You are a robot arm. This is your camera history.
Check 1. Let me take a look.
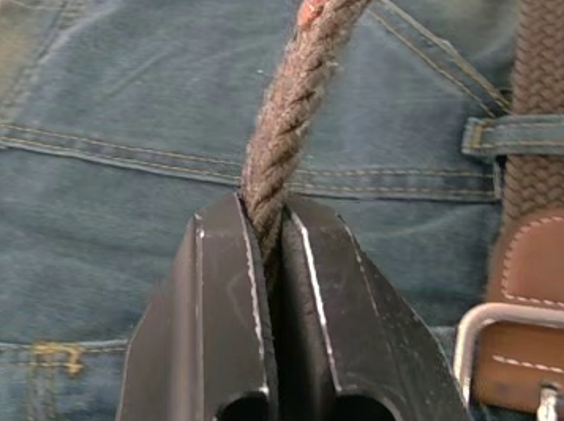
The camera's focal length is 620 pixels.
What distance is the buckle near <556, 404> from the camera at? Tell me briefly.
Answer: Somewhere near 5.9 in.
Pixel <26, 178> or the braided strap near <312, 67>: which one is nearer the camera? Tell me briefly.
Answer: The braided strap near <312, 67>, it seems.
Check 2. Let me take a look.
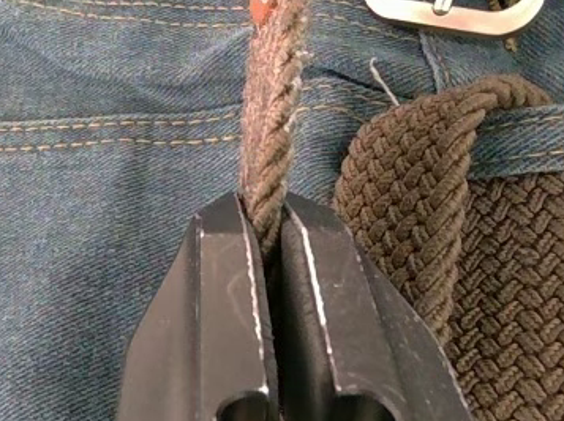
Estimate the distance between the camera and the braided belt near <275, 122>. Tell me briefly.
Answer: Estimated at 3.1 in.
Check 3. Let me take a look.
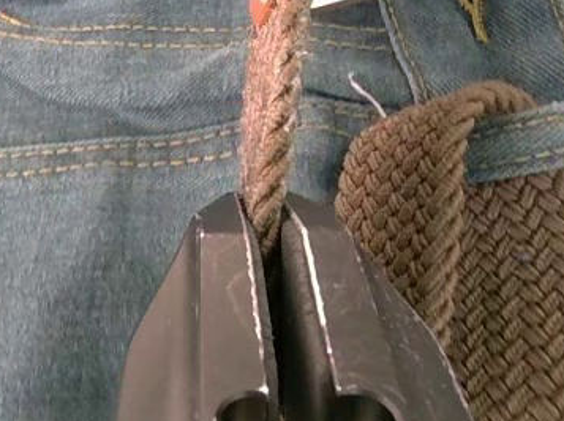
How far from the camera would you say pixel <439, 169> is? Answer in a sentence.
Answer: Its depth is about 4.9 in.
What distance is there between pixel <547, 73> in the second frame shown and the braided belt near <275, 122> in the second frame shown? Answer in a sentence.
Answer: The distance is about 3.6 in.
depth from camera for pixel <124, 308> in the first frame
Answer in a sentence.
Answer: That's 7.8 in.
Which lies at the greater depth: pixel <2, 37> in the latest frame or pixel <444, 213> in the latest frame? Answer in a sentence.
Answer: Pixel <2, 37> in the latest frame sits farther back.
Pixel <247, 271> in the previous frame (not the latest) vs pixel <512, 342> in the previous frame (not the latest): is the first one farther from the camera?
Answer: no
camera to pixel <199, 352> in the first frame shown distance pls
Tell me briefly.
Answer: Close to 2.4 in.
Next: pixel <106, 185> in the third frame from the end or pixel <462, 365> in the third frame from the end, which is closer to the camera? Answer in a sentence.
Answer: That would be pixel <462, 365> in the third frame from the end.
